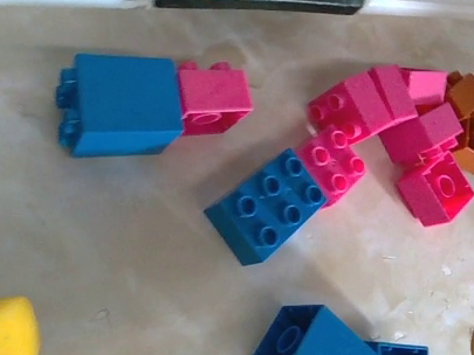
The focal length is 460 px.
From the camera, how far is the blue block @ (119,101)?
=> roughly 17.2 centimeters
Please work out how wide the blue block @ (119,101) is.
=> roughly 4.9 centimeters
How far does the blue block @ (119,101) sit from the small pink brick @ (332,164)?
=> roughly 10.9 centimeters
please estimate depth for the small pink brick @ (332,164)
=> roughly 22.9 centimeters
